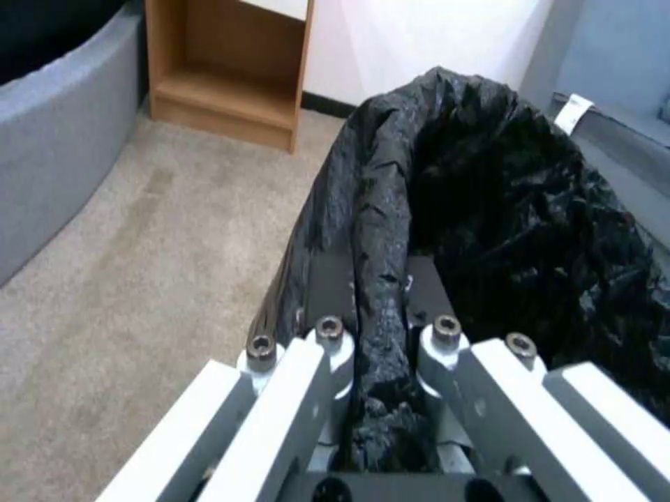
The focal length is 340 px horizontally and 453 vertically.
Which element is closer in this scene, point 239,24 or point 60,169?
point 60,169

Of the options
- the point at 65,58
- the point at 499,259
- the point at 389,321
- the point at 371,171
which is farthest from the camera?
the point at 65,58

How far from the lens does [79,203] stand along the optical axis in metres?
0.624

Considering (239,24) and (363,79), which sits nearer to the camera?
(239,24)

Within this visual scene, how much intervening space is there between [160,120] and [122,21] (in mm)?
192

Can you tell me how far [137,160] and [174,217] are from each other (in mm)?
190

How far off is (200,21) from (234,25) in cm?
10.6

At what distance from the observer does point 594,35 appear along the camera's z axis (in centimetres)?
106.0

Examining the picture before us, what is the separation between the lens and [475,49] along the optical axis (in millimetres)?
1212

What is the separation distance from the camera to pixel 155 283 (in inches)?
22.39

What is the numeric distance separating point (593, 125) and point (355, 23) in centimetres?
74.4

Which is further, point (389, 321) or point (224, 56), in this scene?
point (224, 56)

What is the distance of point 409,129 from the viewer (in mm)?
141

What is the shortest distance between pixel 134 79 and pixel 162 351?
59.8 cm

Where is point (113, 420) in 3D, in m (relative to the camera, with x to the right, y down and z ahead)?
(-0.274, 0.158, 0.417)

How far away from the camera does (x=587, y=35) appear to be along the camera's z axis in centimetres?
106.1

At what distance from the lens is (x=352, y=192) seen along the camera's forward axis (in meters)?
0.126

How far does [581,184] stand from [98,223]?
722 millimetres

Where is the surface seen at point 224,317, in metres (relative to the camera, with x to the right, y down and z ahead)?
(-0.181, 0.084, 0.559)

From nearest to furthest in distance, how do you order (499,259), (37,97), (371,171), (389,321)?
(389,321)
(371,171)
(499,259)
(37,97)

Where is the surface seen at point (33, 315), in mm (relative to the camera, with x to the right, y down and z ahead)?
(-428, 71, 479)

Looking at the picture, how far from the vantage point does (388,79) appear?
1238 millimetres

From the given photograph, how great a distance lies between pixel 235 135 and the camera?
3.173 ft
